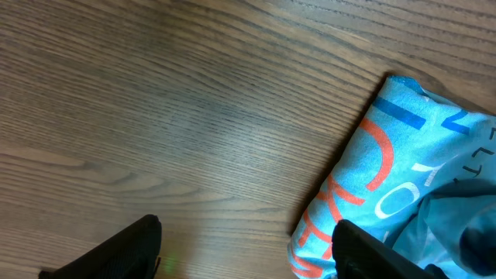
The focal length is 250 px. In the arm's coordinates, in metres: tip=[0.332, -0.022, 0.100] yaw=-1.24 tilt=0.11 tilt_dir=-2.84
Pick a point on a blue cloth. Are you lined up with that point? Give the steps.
Blue cloth: pixel (408, 185)
Spot straight below the gripper: (248, 107)
Error right in the image ~ 0.119 m
Error up in the image ~ -0.046 m
Image right, in the arm's axes = (cos(yaw), sin(yaw)) = (cos(-1.24), sin(-1.24)) = (0.325, -0.946)
Image up, in the arm's axes = (-sin(yaw), cos(yaw)) = (0.946, 0.325)
Move = error right * image right + error up * image up = 0.119 * (0.325, -0.946) + (-0.046) * (0.946, 0.325) = (-0.005, -0.128) m
Target = tip + move = (0.332, -0.022) + (-0.005, -0.128) = (0.327, -0.150) m
Distance to move = sqrt((-0.005)**2 + (-0.128)**2) = 0.128 m
Lined up (within 0.02 m)? 0.128 >= 0.02, so no
